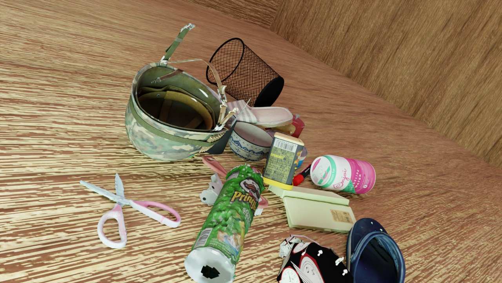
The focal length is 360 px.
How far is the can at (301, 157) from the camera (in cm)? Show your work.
Edges: (268, 129), (300, 167)
True size: about 13.5 cm
Size in pixels = sqrt((300 - 268)^2 + (167 - 129)^2) = 50 px
Distance = focal length * true size / size in pixels = 360 * 13.5 / 50 = 97.2 cm
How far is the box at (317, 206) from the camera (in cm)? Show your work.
Edges: (269, 190), (348, 199)
True size: about 17.3 cm
Size in pixels = sqrt((348 - 269)^2 + (199 - 190)^2) = 80 px
Distance = focal length * true size / size in pixels = 360 * 17.3 / 80 = 77.8 cm
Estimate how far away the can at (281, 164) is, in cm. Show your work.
Edges: (290, 135), (275, 186)
True size: about 11.6 cm
Size in pixels = sqrt((290 - 275)^2 + (186 - 135)^2) = 53 px
Distance = focal length * true size / size in pixels = 360 * 11.6 / 53 = 78.8 cm
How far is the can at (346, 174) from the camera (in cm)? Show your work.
Edges: (310, 167), (375, 180)
True size: about 17.3 cm
Size in pixels = sqrt((375 - 310)^2 + (180 - 167)^2) = 66 px
Distance = focal length * true size / size in pixels = 360 * 17.3 / 66 = 94.4 cm
